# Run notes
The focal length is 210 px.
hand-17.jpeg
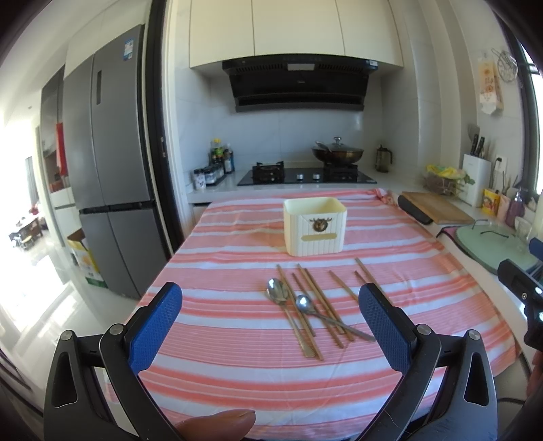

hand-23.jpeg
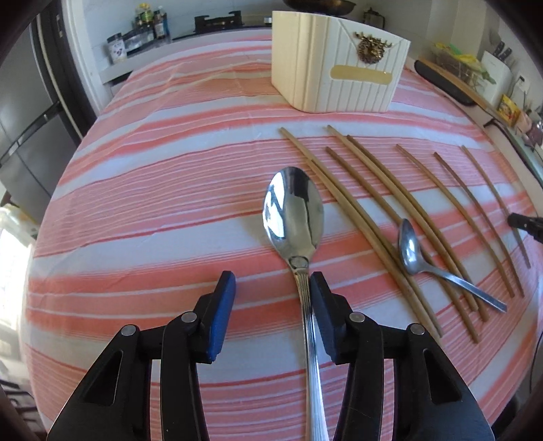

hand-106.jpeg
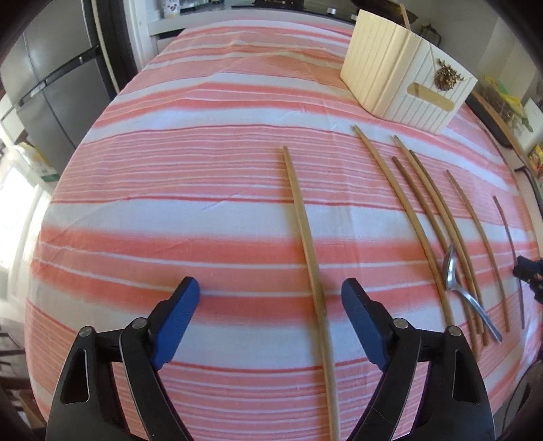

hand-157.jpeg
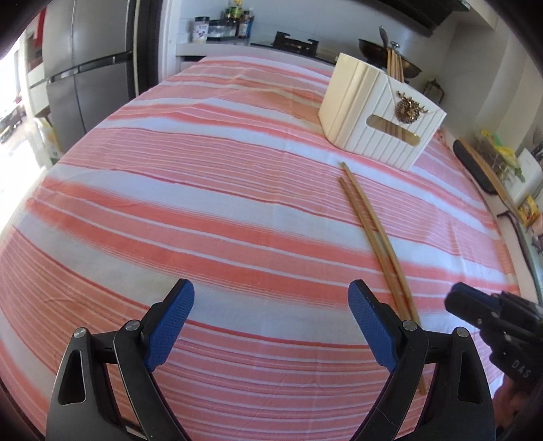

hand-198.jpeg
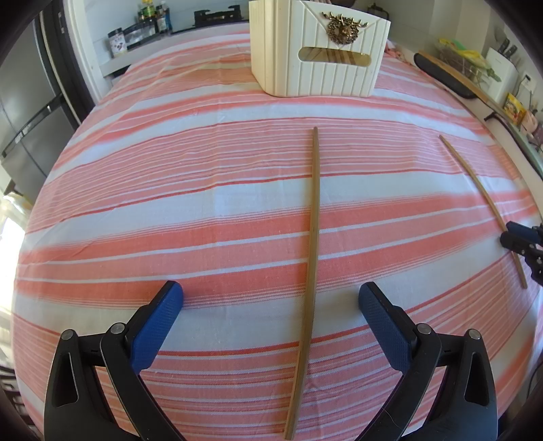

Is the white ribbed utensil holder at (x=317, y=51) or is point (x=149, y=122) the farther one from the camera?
Point (x=149, y=122).
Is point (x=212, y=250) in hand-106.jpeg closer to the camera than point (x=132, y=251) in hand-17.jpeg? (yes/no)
Yes.
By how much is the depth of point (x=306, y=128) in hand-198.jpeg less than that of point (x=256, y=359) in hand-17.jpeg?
11.1 cm.
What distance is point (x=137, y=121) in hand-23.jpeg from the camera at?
22.2 cm.
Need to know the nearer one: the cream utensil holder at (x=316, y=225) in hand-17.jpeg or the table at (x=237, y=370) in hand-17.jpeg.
The table.
